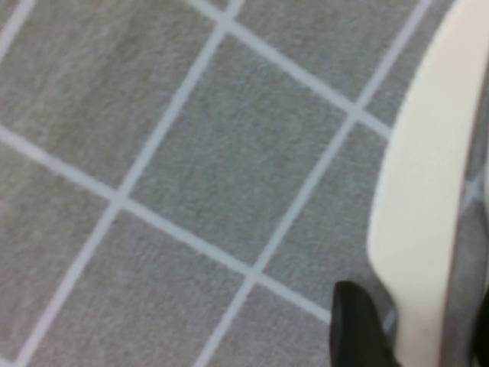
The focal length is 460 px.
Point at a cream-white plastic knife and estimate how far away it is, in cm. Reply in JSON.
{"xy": [416, 200], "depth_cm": 12.0}
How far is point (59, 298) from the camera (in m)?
0.112
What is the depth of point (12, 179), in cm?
10.7
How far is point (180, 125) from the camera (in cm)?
11.1
